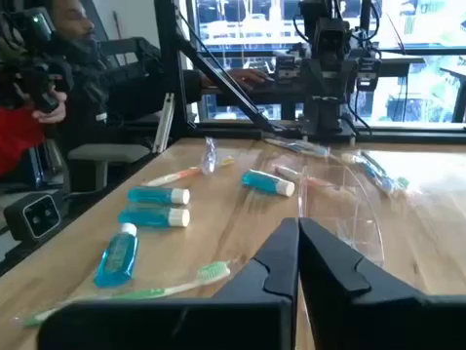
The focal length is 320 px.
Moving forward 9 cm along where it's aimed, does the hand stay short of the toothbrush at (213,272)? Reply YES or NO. YES
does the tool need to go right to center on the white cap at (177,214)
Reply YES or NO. NO
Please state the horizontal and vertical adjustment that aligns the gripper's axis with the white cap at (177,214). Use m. 0.134 m left / 0.140 m down
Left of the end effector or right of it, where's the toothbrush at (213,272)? left
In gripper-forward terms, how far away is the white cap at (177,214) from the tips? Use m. about 0.273 m
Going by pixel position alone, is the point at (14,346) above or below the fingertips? below
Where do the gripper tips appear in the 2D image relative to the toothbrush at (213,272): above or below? above
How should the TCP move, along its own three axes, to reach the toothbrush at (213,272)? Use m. 0.069 m left / 0.149 m down / 0.166 m forward
